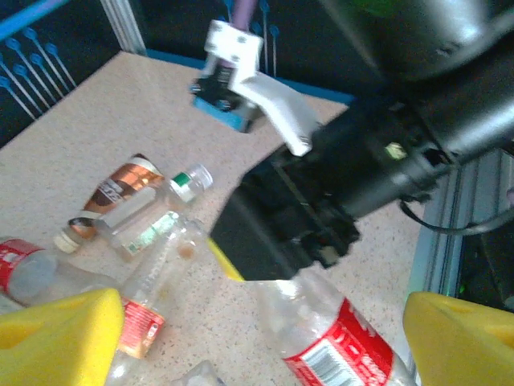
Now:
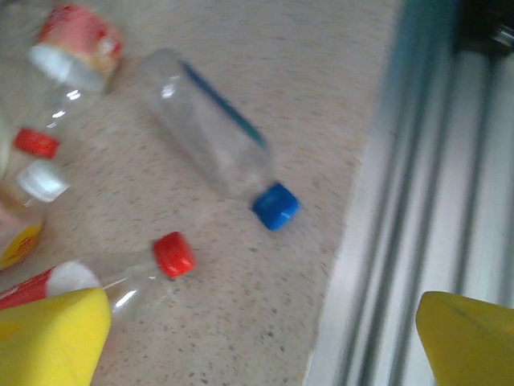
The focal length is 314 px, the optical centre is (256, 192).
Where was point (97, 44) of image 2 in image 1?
[144, 335]
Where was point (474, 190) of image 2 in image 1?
out of view
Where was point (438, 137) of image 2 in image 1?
out of view
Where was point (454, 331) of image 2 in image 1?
on the gripper
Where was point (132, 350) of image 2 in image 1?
out of view
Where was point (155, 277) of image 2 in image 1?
out of view
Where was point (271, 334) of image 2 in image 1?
out of view
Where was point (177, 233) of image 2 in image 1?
out of view
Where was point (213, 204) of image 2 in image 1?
out of view
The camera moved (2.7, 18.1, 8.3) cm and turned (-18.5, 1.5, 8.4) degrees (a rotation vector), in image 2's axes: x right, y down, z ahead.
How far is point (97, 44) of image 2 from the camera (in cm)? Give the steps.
In image 1: (144, 335)
Lens distortion: small
Without the rotation = (144, 335) rotated by (18.5, -1.5, -8.4) degrees = (159, 240)
Parallax in y = 240 - 44 = 196 px
Pixels from centre = 240 - 192 = 48 px
Depth = (focal length * move down - pixels from centre * move ahead) / parallax = (314 * 18.1 - 48 * 8.3) / 196 = (5683.4 - 398.4) / 196 = 5285 / 196 = 27.0 cm
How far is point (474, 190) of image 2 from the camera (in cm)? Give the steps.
In image 1: out of view, so can't triangulate
Depth by eye ~ 24.3 cm
